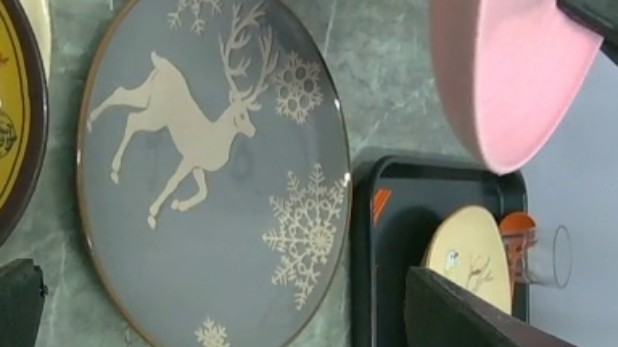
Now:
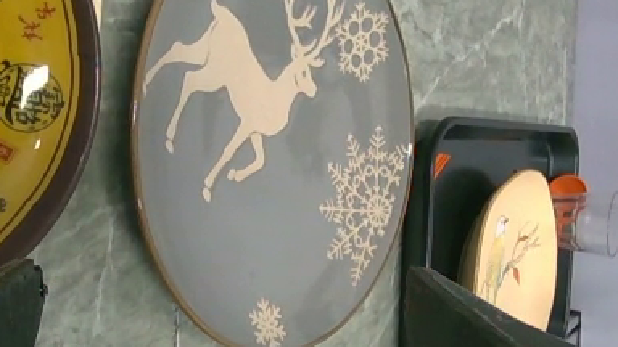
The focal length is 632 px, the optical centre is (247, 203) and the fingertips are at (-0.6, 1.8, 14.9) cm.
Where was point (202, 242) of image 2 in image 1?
[148, 265]
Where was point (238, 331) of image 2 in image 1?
out of view
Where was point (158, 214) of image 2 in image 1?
[105, 239]
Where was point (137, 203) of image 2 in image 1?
[84, 228]
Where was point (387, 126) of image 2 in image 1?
[325, 163]
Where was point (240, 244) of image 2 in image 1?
[186, 268]
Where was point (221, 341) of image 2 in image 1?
out of view
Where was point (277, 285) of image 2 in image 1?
[223, 306]
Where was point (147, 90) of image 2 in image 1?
[91, 128]
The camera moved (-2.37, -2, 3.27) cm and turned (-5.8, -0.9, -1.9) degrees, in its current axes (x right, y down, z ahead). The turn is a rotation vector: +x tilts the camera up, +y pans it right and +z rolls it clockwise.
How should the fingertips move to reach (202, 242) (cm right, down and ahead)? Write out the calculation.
In image 1: (148, 265)
Lens distortion: small
Without the rotation = (148, 265) rotated by (5.8, 0.9, 1.9) degrees = (158, 198)
Disparity in x = 158 - 202 = -44 px
Pixels from centre = 158 - 247 = -89 px
Depth = (focal length * move right - pixels from centre * move ahead) / disparity = (632 * (-2.37) - (-89) * 3.27) / (-44) = (-1497.84 - (-291.03)) / (-44) = -1206.81 / (-44) = 27.4 cm
Right of the camera = (x - centre x) * depth / focal length = (202 - 247) * 27.4 / 632 = -2.0 cm
Down from the camera = (y - centre y) * depth / focal length = (242 - 203) * 27.4 / 632 = 1.7 cm
Offset = (right, down, depth) - fingertips = (-2.0, 1.7, 27.4) - (-0.6, 1.8, 14.9) = (-1.4, -0.1, 12.5) cm
Is that point where the fingertips would close? no
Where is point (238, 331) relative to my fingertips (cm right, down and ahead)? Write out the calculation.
In image 1: out of view, so can't triangulate
Depth by eye ≈ 28.4 cm
Right of the camera = (x - centre x) * depth / focal length = (238 - 247) * 28.4 / 632 = -0.4 cm
Down from the camera = (y - centre y) * depth / focal length = (331 - 203) * 28.4 / 632 = 5.8 cm
Offset = (right, down, depth) - fingertips = (-0.4, 5.8, 28.4) - (-0.6, 1.8, 14.9) = (0.2, 4.0, 13.5) cm
Is that point where the fingertips would close? no
